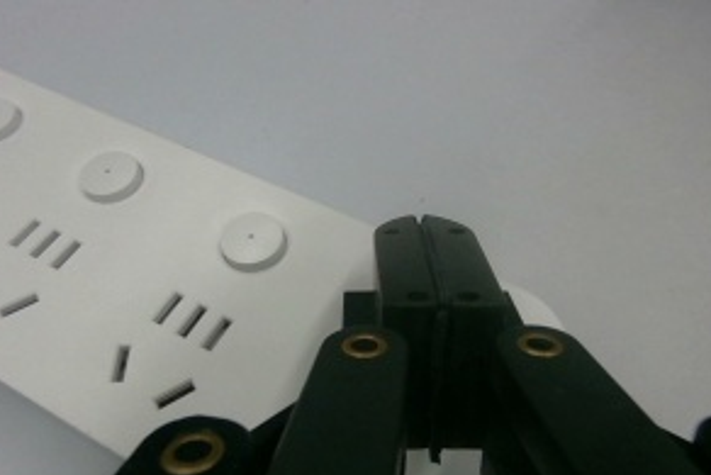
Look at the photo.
* **estimated width of the round button at <254, 235>:** 1.4 centimeters
* **the round button at <254, 235> distance to camera:** 11.8 centimeters
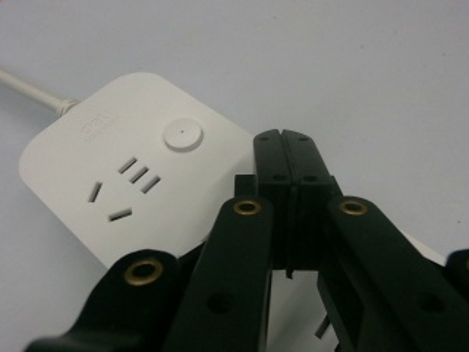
* **the socket at <134, 163> distance to camera:** 11.6 centimeters
